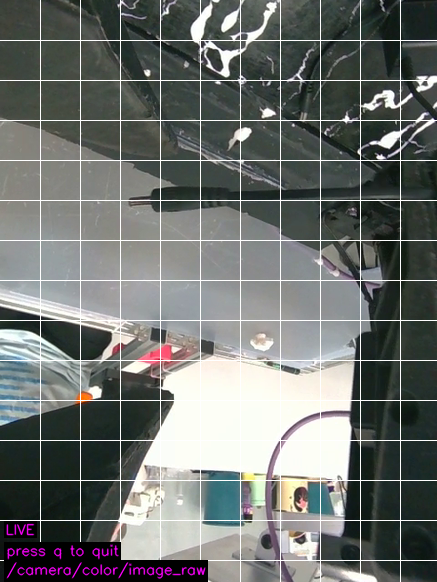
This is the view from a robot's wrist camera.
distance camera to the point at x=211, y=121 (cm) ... 31.7
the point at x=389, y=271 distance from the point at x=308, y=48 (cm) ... 18.7
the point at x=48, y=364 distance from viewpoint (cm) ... 99.6
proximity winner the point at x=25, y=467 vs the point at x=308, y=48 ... point at x=25, y=467
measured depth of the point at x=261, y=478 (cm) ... 265.5
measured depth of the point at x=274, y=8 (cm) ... 23.6
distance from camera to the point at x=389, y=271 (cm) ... 15.2
